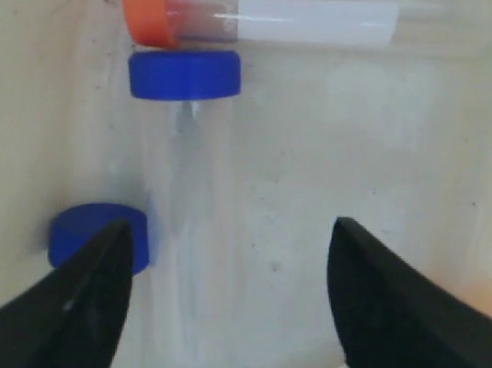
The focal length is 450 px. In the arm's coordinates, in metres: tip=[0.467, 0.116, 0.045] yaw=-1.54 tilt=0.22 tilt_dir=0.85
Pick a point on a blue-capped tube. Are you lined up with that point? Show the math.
Blue-capped tube: pixel (186, 142)
Spot straight below the gripper: (250, 194)
Gap right in the picture: about -0.023 m
Gap up in the picture: about 0.018 m
Picture right, in the arm's axes = (cos(yaw), sin(yaw)) = (cos(-1.54), sin(-1.54)) = (0.031, -1.000)
Picture up, in the arm's axes = (-sin(yaw), cos(yaw)) = (1.000, 0.031)
Move = gap right * picture right + gap up * picture up = -0.023 * (0.031, -1.000) + 0.018 * (1.000, 0.031) = (0.017, 0.024) m
Goal = tip + move = (0.467, 0.116) + (0.017, 0.024) = (0.484, 0.140) m
Distance to move = sqrt(0.017^2 + 0.024^2) = 0.029 m
Lined up (within 0.02 m)? 0.029 >= 0.02, so no
